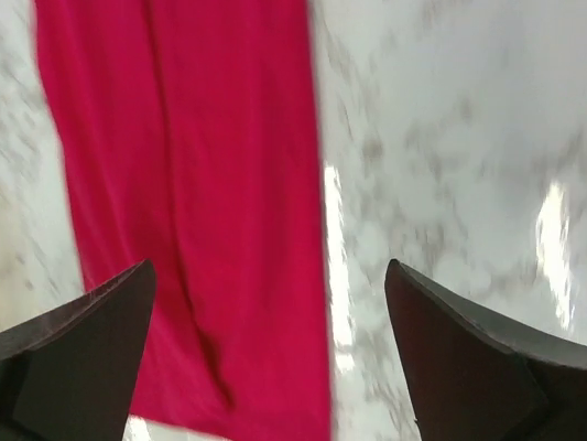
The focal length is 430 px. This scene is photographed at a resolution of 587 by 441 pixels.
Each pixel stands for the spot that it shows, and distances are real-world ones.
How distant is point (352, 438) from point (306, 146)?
0.18 meters

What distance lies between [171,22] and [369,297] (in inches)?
8.38

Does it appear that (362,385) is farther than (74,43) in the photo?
No

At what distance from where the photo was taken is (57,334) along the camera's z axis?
0.09m

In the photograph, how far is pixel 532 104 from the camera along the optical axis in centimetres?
20.1

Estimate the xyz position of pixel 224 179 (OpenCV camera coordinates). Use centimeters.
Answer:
(-4.4, -2.6, 27.3)

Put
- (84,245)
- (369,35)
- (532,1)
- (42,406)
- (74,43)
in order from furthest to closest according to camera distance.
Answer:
1. (84,245)
2. (74,43)
3. (369,35)
4. (532,1)
5. (42,406)

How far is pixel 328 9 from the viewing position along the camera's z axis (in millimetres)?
233

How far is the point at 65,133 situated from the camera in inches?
13.02

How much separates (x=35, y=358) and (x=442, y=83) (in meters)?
0.21

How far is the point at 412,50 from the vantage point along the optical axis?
0.22m

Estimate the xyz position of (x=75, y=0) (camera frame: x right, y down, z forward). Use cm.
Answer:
(-16.0, -16.2, 30.4)

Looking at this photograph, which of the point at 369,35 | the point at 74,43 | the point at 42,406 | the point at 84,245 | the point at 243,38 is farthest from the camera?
the point at 84,245

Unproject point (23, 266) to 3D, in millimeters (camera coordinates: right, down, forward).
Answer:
(-250, 42, 386)

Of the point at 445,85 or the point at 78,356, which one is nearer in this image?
the point at 78,356

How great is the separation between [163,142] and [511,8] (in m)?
0.21

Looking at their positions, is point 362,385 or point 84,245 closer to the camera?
point 362,385

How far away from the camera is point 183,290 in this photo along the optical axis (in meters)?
0.30

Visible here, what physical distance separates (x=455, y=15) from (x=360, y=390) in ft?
0.69

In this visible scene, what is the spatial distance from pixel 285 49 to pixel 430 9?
78 mm

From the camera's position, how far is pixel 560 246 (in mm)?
206

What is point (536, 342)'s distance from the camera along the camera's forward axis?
0.268ft

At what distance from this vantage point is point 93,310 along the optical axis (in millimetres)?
99
